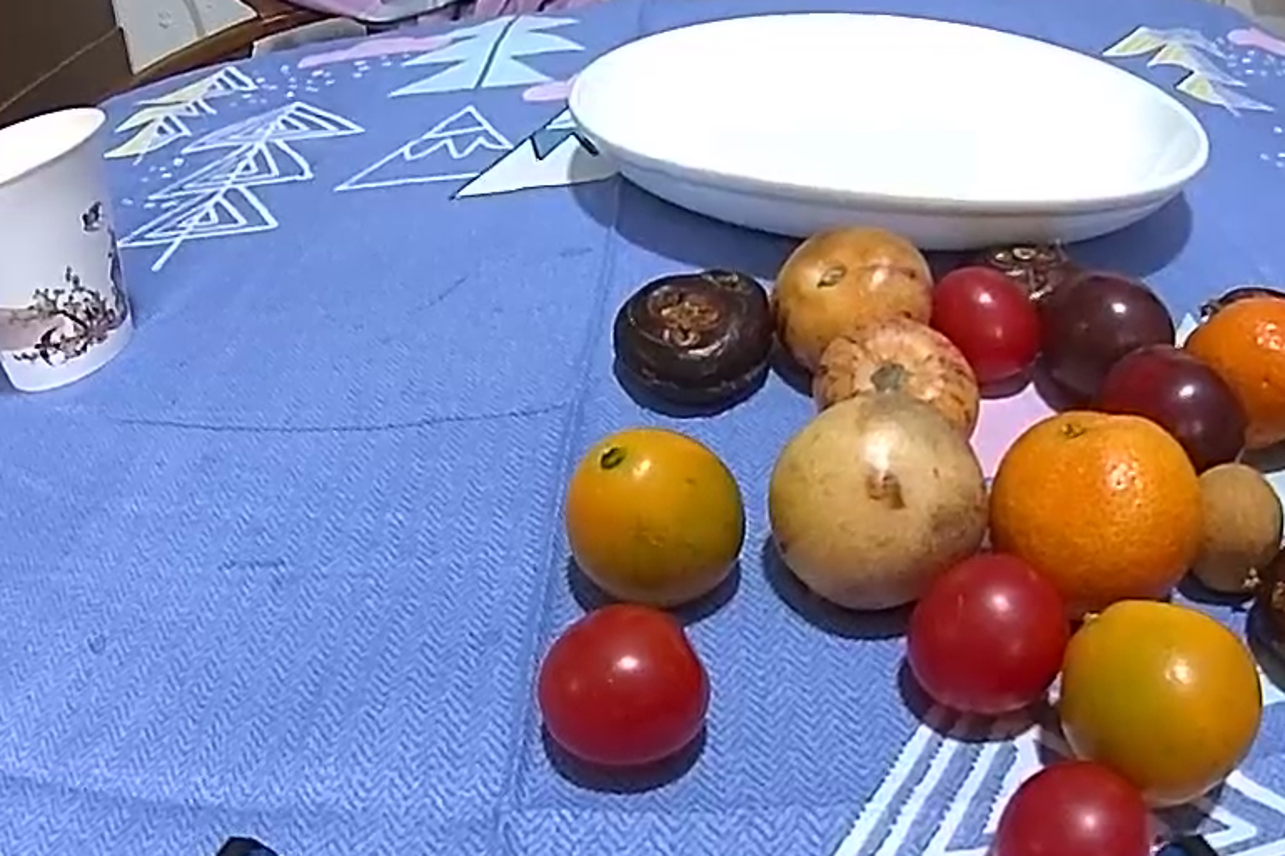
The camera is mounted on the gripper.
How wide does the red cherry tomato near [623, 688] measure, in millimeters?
around 30mm
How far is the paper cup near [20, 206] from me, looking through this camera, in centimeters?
around 26cm
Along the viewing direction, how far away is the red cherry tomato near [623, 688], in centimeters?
around 18cm
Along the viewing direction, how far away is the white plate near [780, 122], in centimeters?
around 42cm
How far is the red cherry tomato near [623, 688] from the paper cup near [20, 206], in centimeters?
around 26cm
